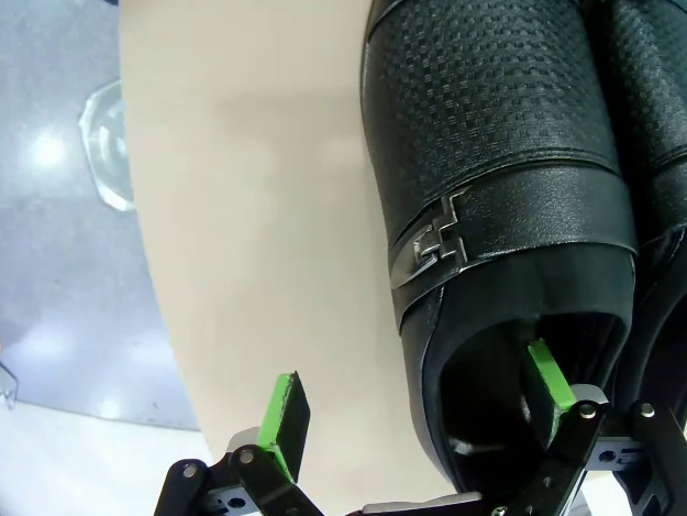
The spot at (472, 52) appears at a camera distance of 0.11 m.
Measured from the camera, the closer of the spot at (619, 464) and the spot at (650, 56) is the spot at (619, 464).
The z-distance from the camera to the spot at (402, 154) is 0.13 m.
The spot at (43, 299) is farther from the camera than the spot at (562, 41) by 1.16 m.
